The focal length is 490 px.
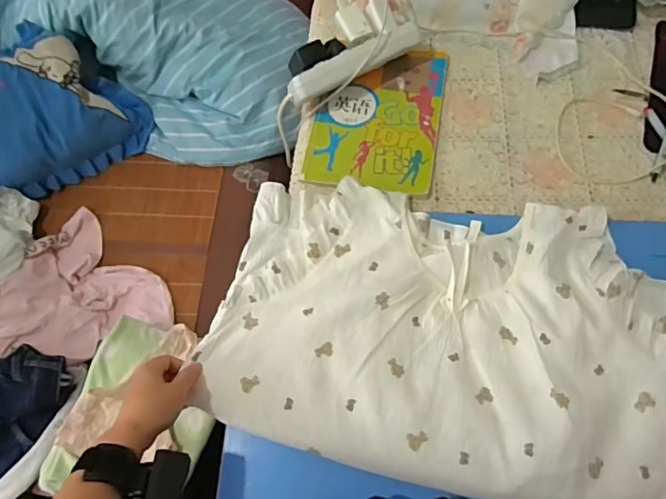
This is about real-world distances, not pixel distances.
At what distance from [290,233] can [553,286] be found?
1.096ft

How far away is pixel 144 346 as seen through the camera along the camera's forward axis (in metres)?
0.85

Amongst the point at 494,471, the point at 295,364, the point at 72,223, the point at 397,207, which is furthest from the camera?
the point at 72,223

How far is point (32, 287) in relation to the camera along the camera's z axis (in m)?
0.97

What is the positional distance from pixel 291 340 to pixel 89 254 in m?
0.66

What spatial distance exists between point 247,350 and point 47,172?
790mm

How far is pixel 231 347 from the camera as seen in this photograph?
581 mm

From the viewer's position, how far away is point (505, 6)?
0.79 m

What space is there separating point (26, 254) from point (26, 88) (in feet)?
1.06

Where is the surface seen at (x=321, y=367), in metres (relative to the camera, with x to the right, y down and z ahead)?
(-0.013, 0.138, 0.565)

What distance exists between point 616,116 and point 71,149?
1.05 meters

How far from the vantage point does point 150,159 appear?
1140 millimetres

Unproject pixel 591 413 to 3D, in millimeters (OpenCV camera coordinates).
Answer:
(279, 177, 513)

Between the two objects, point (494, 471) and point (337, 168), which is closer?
point (494, 471)

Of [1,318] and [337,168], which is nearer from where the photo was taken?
[337,168]

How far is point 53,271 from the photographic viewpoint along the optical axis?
3.347 ft

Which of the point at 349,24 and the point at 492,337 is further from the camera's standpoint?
the point at 349,24

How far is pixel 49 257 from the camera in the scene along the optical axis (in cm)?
103.3

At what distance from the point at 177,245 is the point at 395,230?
1.954 ft

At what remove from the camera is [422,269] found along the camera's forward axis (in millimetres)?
608

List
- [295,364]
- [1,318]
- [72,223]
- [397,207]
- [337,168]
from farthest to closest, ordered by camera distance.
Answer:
1. [72,223]
2. [1,318]
3. [337,168]
4. [397,207]
5. [295,364]

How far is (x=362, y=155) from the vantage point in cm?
71.6

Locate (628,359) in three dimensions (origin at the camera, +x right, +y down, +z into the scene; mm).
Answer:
(335, 125, 539)
